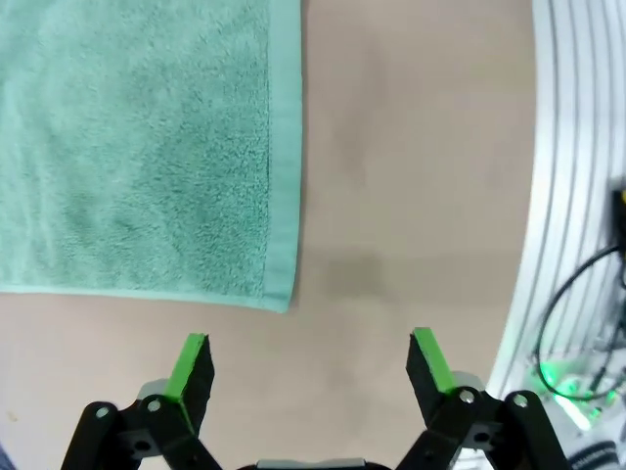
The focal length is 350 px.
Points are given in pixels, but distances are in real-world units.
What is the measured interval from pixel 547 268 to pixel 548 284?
2.1 centimetres

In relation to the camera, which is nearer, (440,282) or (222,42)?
(222,42)

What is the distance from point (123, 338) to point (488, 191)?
0.257 m

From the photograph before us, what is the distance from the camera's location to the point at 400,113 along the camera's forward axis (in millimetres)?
174

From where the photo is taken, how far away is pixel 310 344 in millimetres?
215

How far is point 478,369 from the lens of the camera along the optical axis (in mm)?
217

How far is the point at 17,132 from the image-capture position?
18.2 centimetres

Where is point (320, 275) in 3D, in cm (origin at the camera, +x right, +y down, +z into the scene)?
(0.4, 2.0, 20.1)

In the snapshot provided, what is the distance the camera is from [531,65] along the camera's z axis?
15.9cm

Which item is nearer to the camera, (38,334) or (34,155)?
(34,155)

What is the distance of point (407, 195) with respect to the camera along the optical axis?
0.186m

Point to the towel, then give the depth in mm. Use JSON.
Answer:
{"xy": [138, 147], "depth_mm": 184}

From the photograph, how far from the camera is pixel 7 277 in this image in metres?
0.217

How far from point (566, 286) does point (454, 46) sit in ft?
1.070

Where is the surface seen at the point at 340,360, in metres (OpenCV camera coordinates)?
(0.018, 0.076, 0.218)

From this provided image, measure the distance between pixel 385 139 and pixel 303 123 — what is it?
44mm

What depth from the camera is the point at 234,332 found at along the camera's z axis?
0.706 ft

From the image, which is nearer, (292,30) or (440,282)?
(292,30)
